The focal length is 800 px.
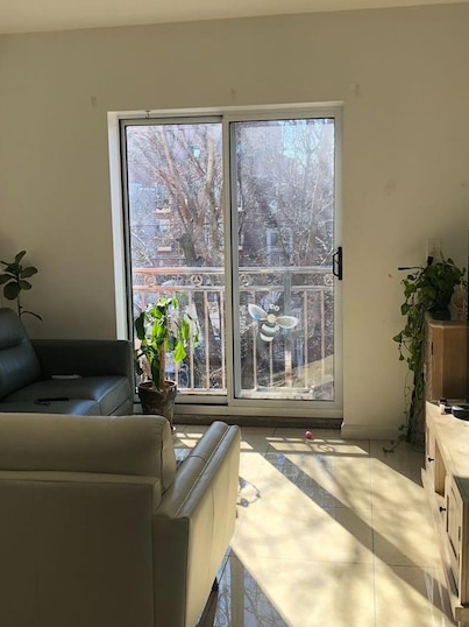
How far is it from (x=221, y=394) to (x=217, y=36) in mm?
2354

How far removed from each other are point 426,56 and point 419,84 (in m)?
0.16

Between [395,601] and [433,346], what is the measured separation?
4.92ft

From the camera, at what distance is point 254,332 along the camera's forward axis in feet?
17.9

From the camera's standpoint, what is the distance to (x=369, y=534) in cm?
363

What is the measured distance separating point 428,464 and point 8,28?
3685mm

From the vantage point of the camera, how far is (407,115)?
193 inches

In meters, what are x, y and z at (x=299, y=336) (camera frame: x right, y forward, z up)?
(0.44, 5.41, -0.15)

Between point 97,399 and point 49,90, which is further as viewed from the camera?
point 49,90

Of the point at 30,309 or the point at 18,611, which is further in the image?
the point at 30,309

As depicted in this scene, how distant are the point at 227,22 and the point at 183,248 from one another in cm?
148

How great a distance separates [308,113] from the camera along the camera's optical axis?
5191 millimetres

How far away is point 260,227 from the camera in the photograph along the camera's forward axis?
211 inches

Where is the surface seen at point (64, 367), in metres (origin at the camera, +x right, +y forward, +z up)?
(-1.06, 4.96, -0.34)

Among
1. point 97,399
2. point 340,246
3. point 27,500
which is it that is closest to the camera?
point 27,500

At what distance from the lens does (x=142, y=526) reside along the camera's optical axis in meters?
2.17

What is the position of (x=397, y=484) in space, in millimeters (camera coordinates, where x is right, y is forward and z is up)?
(866, 4271, -907)

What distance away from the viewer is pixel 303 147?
525 cm

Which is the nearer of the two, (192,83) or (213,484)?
(213,484)

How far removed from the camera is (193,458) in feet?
8.56

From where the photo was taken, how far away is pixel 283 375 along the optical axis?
5.47 m

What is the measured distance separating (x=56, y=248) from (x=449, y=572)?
11.2 ft

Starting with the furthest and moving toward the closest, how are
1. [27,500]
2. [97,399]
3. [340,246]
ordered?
[340,246], [97,399], [27,500]
